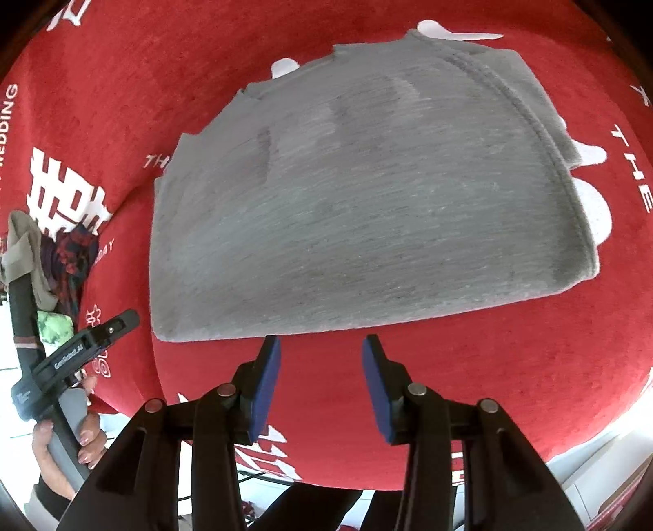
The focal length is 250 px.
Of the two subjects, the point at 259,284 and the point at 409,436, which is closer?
the point at 409,436

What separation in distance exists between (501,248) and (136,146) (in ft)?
1.390

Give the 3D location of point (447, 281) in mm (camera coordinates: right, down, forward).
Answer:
(77, 3, 137)

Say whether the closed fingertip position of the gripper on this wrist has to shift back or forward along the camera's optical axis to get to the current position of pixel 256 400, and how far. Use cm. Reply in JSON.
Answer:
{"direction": "back", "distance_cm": 5.5}

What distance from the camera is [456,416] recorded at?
6.7 centimetres

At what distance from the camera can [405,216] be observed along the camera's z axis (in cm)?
15.2

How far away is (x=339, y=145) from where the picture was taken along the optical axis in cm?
17.6

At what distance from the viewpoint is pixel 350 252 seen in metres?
0.166

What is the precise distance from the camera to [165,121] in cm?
23.2

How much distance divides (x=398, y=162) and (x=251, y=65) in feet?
0.679

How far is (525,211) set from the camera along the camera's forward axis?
0.366 ft

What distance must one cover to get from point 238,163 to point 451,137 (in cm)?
19.1

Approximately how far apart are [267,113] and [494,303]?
0.259 m

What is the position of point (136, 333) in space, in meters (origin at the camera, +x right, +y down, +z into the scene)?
(-0.300, 0.095, 0.321)

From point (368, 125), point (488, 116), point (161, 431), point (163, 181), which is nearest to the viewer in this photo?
point (161, 431)

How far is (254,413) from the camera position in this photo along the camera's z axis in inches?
2.81

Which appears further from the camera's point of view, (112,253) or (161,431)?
(112,253)

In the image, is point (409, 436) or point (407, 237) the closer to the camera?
point (409, 436)

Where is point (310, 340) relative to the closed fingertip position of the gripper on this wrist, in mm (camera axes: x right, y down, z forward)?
(-9, 14, 65)

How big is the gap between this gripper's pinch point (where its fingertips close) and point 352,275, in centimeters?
5.4

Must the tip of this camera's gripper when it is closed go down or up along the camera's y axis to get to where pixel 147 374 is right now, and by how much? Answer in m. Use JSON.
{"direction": "down", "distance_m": 0.123}

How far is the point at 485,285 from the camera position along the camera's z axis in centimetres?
12.6

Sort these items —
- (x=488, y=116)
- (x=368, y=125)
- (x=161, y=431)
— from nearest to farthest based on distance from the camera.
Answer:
(x=161, y=431) → (x=488, y=116) → (x=368, y=125)

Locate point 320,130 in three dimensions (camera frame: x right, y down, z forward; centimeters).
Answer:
(0.0, -12.1, 18.4)

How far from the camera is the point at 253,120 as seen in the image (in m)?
0.221

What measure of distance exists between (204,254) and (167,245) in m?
0.068

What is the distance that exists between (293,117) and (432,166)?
135 millimetres
